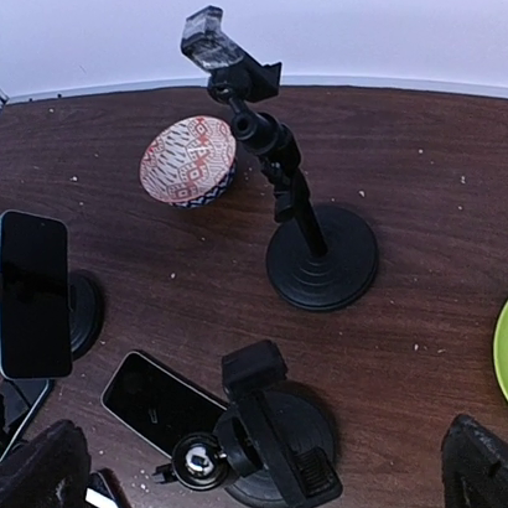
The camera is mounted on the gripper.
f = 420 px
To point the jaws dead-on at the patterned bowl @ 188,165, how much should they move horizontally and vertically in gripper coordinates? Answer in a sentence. Move the gripper 0.09 meters left and 0.05 meters down.
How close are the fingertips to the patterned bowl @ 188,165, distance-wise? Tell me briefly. 0.45 meters away.
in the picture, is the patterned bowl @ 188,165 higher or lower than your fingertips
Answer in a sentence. The patterned bowl @ 188,165 is higher in the picture.
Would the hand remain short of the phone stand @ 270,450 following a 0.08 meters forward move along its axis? Nope
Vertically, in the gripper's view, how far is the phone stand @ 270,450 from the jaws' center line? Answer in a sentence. That's 0.05 meters down, gripper frame.
